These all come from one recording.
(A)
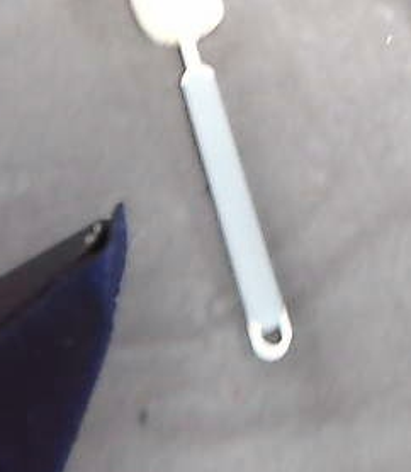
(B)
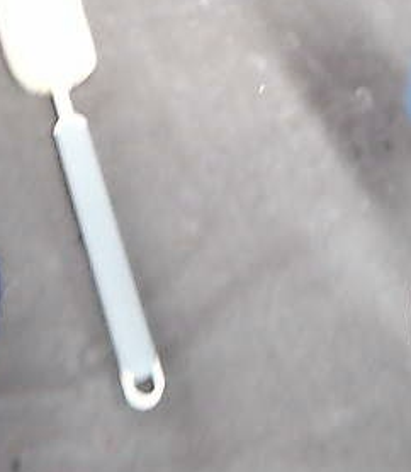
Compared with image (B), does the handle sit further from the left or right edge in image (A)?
left
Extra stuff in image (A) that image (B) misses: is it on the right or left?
left
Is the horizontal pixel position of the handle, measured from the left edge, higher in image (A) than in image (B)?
yes
